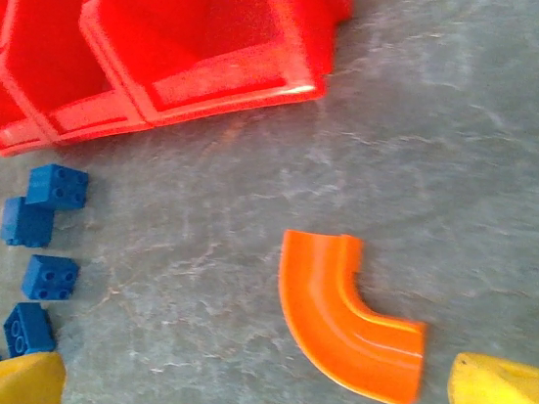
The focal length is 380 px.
- Taking the gripper as zero, is the blue plastic brick @ (x=58, y=187)'s sideways error toward the camera's right or left?
A: left
B: right
- A
- Should a stitched panorama frame go on the right or left edge to reveal more space on the side of the gripper opposite the blue plastic brick @ (x=58, y=187)?
A: right
B: left
- A
